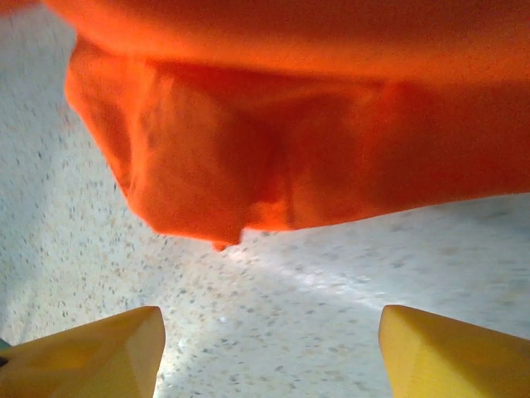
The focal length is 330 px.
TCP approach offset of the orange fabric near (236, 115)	2.6 in
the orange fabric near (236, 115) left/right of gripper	Left
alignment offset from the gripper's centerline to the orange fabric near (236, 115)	0.5 in left / 1.8 in up
